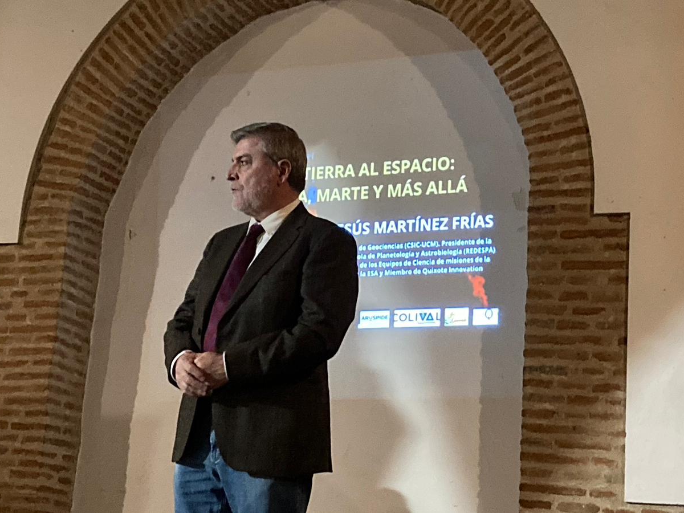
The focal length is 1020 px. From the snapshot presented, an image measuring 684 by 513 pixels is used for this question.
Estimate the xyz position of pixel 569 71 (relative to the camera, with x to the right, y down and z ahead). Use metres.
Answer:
(0.89, -0.72, 3.97)

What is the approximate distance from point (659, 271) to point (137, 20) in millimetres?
2595

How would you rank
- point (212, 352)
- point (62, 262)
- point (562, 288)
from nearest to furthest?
point (212, 352) → point (562, 288) → point (62, 262)

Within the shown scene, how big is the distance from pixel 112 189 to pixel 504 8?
1.98 meters

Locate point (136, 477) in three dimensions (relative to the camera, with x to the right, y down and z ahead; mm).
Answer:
(-895, 962, 4413)

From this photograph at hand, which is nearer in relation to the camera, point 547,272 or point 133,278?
point 547,272

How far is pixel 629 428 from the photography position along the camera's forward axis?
353 cm

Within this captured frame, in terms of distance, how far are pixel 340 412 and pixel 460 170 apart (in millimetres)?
1129

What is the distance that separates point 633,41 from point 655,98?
0.83 ft

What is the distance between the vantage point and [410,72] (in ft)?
14.7

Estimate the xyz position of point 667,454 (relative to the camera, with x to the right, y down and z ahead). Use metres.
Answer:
(1.11, 0.67, 3.47)

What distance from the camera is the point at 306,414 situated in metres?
2.47

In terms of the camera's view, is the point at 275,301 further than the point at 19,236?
No

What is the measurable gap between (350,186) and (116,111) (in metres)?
1.19

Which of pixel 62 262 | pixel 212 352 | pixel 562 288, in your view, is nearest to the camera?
pixel 212 352

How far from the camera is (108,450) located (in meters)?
4.49

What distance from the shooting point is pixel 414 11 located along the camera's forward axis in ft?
15.1

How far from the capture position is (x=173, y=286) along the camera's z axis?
4609 mm

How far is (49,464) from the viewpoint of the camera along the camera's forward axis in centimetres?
431

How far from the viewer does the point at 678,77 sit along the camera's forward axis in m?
3.86

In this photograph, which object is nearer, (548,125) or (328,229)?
(328,229)

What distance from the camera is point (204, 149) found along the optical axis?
4.75 metres

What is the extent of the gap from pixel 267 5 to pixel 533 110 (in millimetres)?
1472
